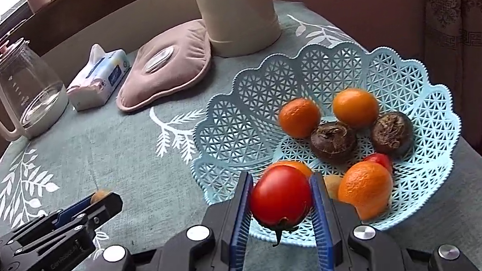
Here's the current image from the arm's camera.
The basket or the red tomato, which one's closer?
red tomato
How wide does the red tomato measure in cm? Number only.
2.6
